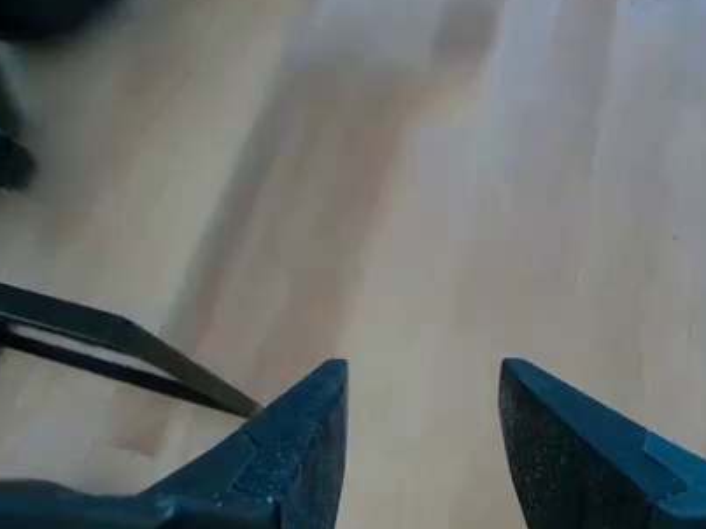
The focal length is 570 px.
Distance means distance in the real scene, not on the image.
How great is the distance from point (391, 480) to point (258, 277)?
16.9cm

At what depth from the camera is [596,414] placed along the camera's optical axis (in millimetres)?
79

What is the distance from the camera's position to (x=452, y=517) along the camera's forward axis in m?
0.33

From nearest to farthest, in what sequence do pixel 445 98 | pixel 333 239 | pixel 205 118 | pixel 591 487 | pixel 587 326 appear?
1. pixel 591 487
2. pixel 205 118
3. pixel 587 326
4. pixel 333 239
5. pixel 445 98

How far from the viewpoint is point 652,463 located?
0.210ft

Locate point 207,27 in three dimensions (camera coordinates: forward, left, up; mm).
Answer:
(311, 78, 128)

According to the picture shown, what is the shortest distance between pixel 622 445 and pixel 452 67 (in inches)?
17.38

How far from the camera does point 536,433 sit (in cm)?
8.5

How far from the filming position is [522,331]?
37.2 cm

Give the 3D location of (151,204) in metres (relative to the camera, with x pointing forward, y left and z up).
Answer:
(0.268, 0.094, 0.028)

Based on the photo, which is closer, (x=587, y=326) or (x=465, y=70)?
(x=587, y=326)

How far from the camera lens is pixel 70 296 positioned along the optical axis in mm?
254

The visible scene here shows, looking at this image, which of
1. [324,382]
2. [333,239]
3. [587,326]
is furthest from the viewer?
[333,239]

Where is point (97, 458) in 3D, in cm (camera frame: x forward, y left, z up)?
(37.5, 17.0, -12.9)

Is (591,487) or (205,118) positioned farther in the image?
(205,118)

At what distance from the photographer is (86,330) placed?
21.3cm

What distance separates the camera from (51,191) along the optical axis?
10.98 inches

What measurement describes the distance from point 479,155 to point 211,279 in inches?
8.68

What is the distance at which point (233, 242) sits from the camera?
1.403 ft

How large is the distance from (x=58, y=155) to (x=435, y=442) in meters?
0.27

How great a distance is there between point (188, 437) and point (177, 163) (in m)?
0.19

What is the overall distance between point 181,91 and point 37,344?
0.24 metres

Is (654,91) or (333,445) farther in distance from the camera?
(654,91)
